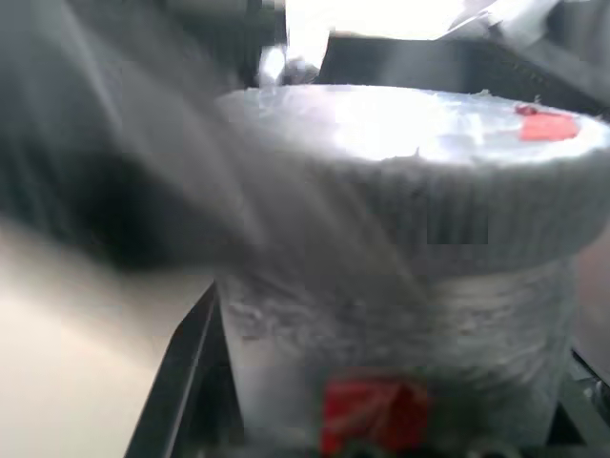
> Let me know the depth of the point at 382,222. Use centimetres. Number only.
5.2
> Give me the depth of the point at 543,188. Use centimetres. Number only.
4.9
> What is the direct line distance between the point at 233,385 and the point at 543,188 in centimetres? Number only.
5.6
